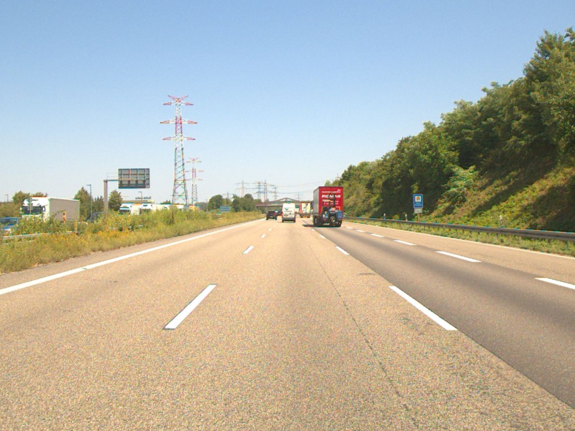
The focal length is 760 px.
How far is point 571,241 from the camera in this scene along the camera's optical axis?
3010 cm

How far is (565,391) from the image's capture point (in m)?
6.56

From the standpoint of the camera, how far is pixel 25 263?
1980cm

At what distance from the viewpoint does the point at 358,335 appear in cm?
968

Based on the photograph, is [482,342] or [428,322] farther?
[428,322]

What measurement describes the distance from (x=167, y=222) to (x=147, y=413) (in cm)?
4357

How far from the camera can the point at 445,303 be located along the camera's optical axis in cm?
1272

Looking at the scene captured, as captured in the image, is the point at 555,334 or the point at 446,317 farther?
the point at 446,317

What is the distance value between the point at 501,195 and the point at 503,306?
48.7 meters

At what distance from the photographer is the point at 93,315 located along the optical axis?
11229 mm

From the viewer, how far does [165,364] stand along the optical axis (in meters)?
7.75

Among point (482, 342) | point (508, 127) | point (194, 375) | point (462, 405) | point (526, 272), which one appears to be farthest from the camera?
point (508, 127)

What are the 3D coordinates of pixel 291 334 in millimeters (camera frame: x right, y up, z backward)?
(46, -1410, -9482)

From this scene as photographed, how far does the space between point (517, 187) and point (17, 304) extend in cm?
4959

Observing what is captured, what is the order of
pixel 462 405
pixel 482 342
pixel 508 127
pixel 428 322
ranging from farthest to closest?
pixel 508 127
pixel 428 322
pixel 482 342
pixel 462 405

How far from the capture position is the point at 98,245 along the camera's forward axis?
1105 inches

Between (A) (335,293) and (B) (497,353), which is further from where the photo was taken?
(A) (335,293)

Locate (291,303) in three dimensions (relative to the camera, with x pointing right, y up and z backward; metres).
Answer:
(0.06, -1.39, -12.67)

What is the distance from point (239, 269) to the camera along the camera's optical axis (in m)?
19.8

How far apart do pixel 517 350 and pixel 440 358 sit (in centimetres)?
99

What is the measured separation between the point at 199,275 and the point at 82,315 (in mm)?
7167

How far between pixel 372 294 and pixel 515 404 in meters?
8.01

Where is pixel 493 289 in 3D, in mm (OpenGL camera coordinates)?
(4032, -1387, -14874)
